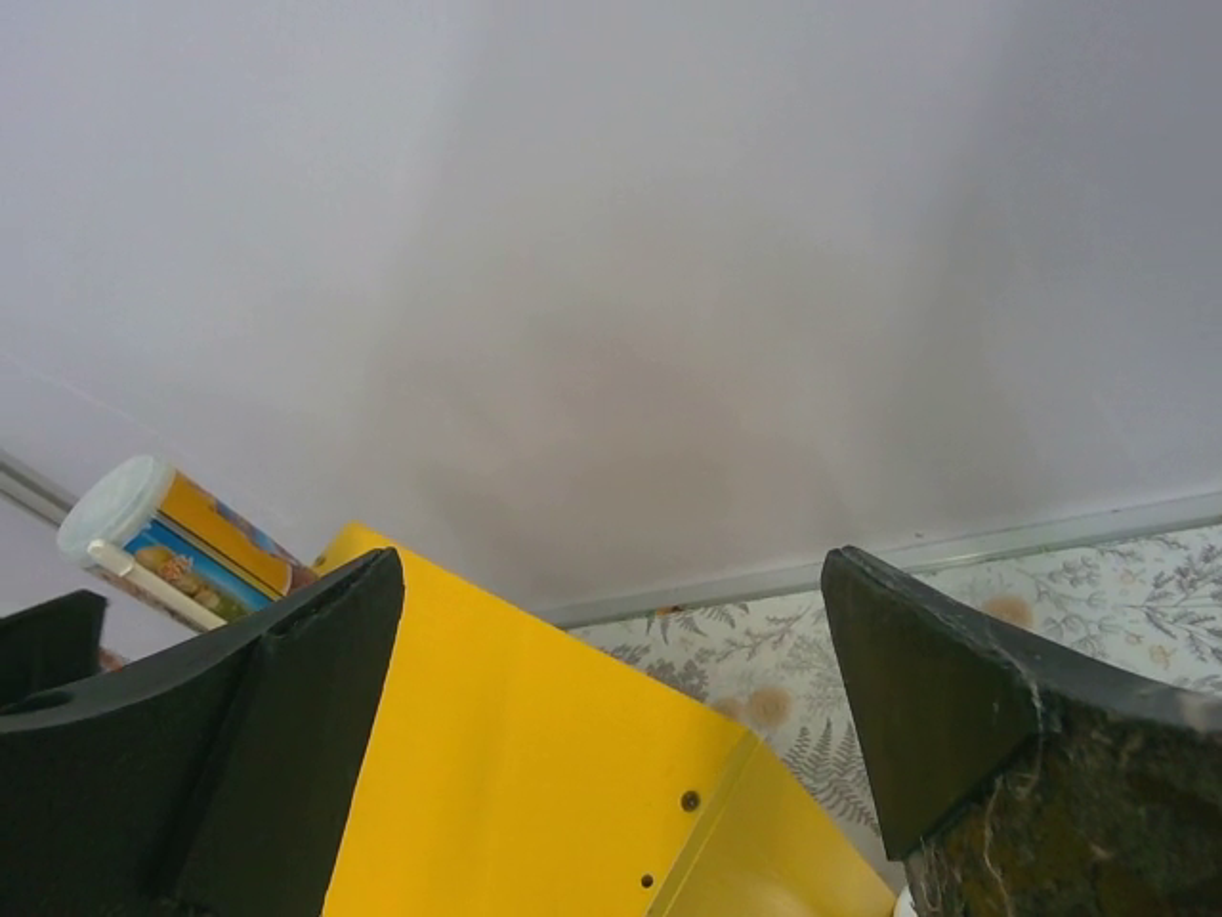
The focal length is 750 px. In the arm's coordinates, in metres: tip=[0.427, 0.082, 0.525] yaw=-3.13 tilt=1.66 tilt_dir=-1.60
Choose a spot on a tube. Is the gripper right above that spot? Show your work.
Tube: at (163, 537)
Going straight down, the gripper lands at: (840, 837)
Gap right in the picture ≈ -0.273 m
Gap up in the picture ≈ 0.142 m
Picture right, in the arm's axes = (cos(yaw), sin(yaw)) = (cos(-3.13), sin(-3.13)) = (-1.000, -0.012)
Picture up, in the arm's axes = (-sin(yaw), cos(yaw)) = (0.012, -1.000)
Move = gap right × picture right + gap up × picture up = -0.273 × (-1.000, -0.012) + 0.142 × (0.012, -1.000) = (0.275, -0.139) m
New position = tip + move = (0.427, 0.082) + (0.275, -0.139) = (0.702, -0.057) m
Distance to move = √(0.275² + (-0.139)²) = 0.308 m
Lined up (within 0.02 m)? 0.308 ≥ 0.02, so no
